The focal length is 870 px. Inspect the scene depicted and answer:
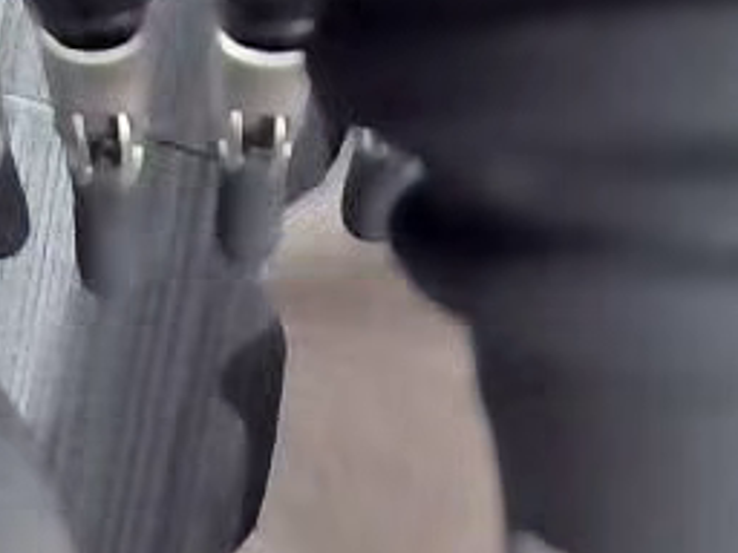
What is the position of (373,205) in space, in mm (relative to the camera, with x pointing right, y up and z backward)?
(0, 11, -153)

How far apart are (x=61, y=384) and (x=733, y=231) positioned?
0.635 m

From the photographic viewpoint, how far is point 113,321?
0.659 m

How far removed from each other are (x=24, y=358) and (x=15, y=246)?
49.3cm

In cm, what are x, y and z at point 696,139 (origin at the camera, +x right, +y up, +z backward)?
(1.8, 0.7, -5.6)

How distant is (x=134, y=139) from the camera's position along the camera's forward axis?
15.1 cm

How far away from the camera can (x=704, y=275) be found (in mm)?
59

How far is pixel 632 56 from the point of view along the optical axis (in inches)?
2.19

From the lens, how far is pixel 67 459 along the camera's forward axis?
2.092ft

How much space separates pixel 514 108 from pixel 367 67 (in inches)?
0.43

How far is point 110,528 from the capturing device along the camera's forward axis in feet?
2.176

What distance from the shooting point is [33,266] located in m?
0.617

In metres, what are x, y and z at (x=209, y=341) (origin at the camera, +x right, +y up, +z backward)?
(-0.133, -0.054, -0.715)

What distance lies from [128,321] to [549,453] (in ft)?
2.075

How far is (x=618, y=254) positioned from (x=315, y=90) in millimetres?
27

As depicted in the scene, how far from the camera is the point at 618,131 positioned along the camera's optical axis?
0.188ft

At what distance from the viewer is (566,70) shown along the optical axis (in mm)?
57
